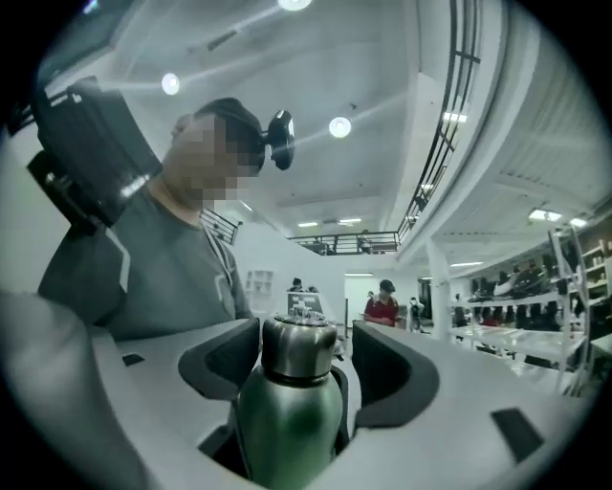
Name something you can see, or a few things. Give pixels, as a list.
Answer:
- lid (298, 349)

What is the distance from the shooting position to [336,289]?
144.41 inches

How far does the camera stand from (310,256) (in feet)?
13.73

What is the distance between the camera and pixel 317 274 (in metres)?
3.92

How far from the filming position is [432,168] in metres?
1.97
